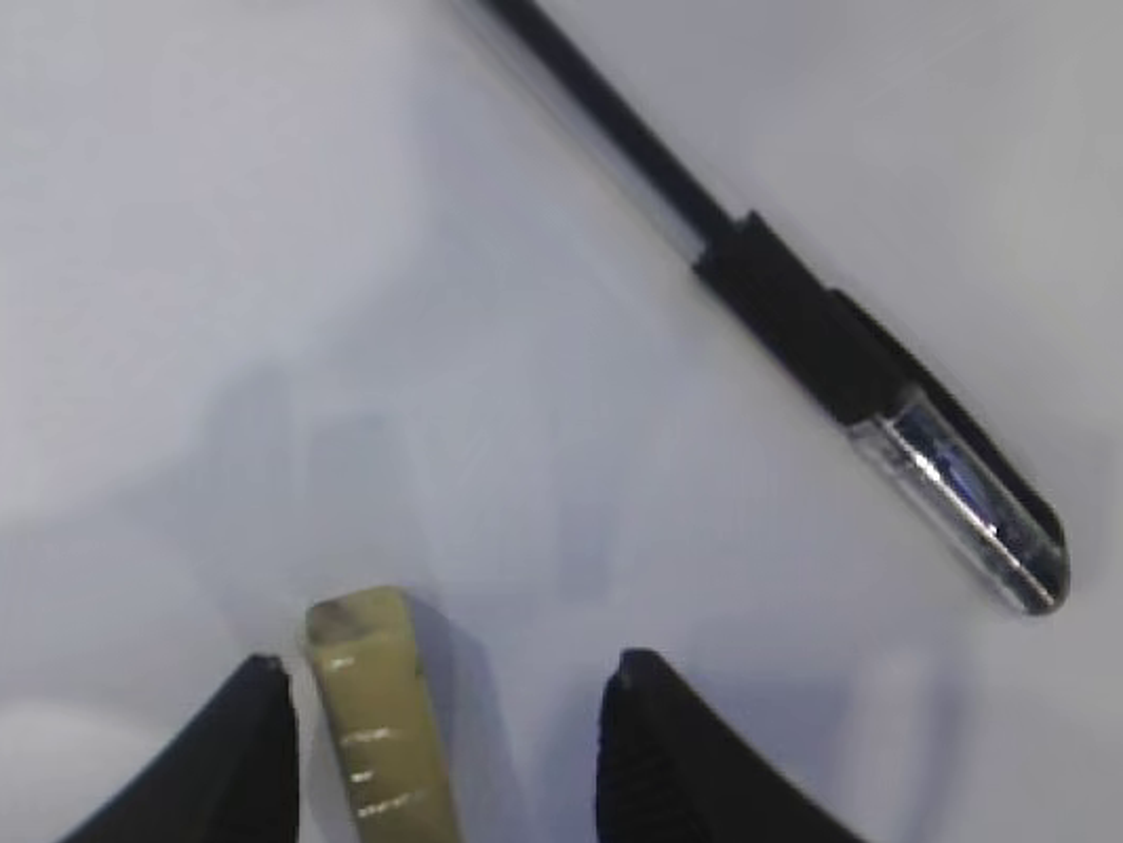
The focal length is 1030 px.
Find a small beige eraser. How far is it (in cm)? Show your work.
Pixel: (386, 749)
Edge pixels: (337, 760), (440, 736)
Size in pixels = √((440 − 337)² + (760 − 736)²) = 106 px
Actual size ≈ 1.2 cm
Depth = focal length × actual size / size in pixels = 1030 × 1.2 / 106 = 11.7 cm
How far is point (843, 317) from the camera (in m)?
0.134
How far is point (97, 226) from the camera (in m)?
0.125
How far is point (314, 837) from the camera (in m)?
0.136
